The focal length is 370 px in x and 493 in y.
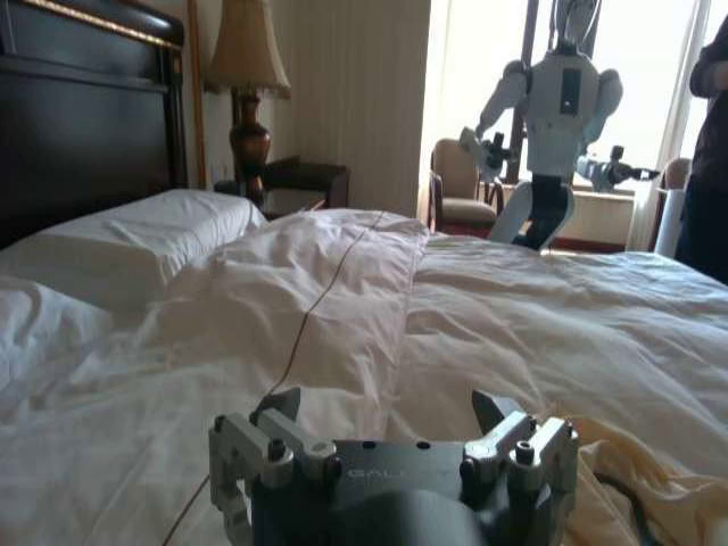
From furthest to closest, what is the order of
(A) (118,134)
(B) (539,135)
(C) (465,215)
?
(C) (465,215)
(B) (539,135)
(A) (118,134)

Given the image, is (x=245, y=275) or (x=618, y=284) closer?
(x=245, y=275)

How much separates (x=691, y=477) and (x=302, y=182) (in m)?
2.376

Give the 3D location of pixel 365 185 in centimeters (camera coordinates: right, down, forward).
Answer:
(-3.4, -61.8, 333.1)

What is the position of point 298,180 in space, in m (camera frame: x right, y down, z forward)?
(-0.493, -0.507, 2.570)

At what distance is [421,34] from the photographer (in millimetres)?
3086

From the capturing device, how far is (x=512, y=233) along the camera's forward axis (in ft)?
5.941

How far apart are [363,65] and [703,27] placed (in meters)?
3.244

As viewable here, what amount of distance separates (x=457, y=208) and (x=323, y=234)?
230.9 cm

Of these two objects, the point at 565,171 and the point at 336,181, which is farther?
the point at 336,181

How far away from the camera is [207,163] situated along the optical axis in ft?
6.417

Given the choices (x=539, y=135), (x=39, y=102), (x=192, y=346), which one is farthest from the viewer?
(x=539, y=135)

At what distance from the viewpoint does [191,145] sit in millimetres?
1814

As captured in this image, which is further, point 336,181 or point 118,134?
point 336,181

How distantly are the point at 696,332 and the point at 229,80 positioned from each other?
6.335ft

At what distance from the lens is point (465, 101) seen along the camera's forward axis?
3.712 m

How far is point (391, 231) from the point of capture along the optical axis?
1424 mm

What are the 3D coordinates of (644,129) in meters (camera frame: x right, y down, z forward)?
(2.879, -1.165, 3.841)

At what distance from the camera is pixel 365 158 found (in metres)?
3.295

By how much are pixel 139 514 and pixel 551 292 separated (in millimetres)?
1052

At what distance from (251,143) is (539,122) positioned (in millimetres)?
1413

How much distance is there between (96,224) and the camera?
1.033m

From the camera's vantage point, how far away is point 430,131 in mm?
3524
